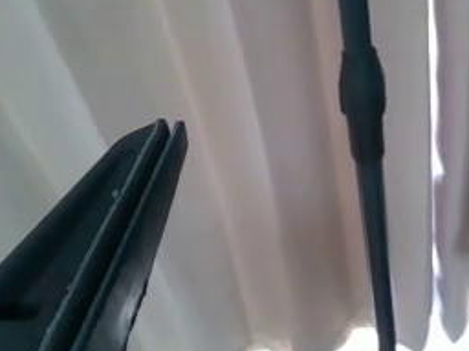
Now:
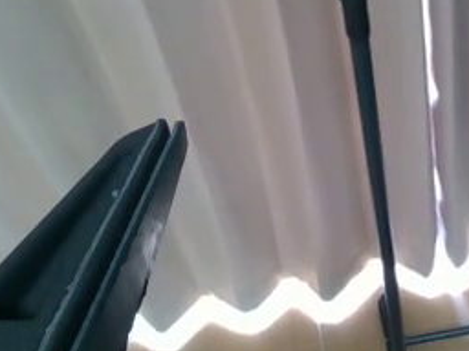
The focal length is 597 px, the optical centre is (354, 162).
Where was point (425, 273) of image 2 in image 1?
[418, 349]
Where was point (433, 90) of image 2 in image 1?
[438, 163]
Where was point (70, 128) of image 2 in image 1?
out of view
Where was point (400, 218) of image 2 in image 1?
[392, 294]
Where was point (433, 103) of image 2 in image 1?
[437, 176]
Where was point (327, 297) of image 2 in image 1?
out of view
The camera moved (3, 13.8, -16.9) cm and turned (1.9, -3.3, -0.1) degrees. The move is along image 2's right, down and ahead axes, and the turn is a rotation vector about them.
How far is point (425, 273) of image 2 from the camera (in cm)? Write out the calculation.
Same point in image 1: (418, 349)
Lens distortion: small
Corrected for the turn = (418, 349) rotated by (-1.9, 3.3, 0.1) degrees = (454, 373)
Disparity in y = 373 - 273 = 100 px
Pixels from centre = 373 - 162 = 211 px
Depth = (focal length * move down - pixels from centre * move ahead) / disparity = (597 * 13.8 - 211 * (-16.9)) / 100 = (8238.6 - (-3565.9)) / 100 = 11804.5 / 100 = 118.0 cm
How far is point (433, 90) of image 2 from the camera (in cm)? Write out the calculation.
Same point in image 1: (438, 163)
Lens distortion: small
Corrected for the turn = (438, 163) rotated by (-1.9, 3.3, 0.1) degrees = (473, 183)
Disparity in y = 183 - 90 = 93 px
Pixels from centre = 183 - 162 = 21 px
Depth = (focal length * move down - pixels from centre * move ahead) / disparity = (597 * 13.8 - 21 * (-16.9)) / 93 = (8238.6 - (-354.9)) / 93 = 8593.5 / 93 = 92.4 cm
